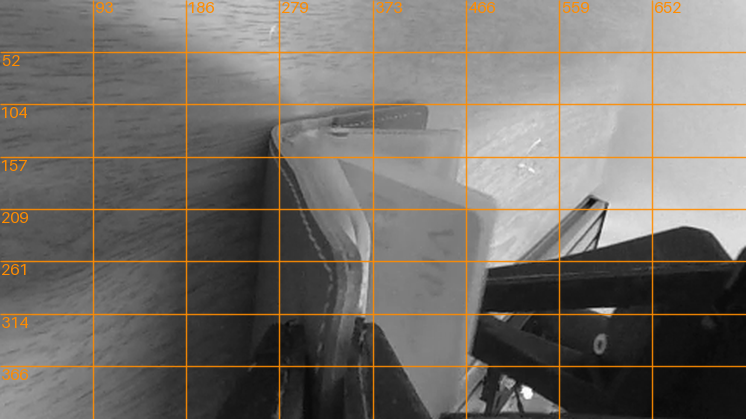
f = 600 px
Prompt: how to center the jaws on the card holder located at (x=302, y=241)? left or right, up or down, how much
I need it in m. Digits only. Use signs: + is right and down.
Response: -0.004, -0.011

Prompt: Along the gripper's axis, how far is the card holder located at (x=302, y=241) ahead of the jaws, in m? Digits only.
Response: 0.015

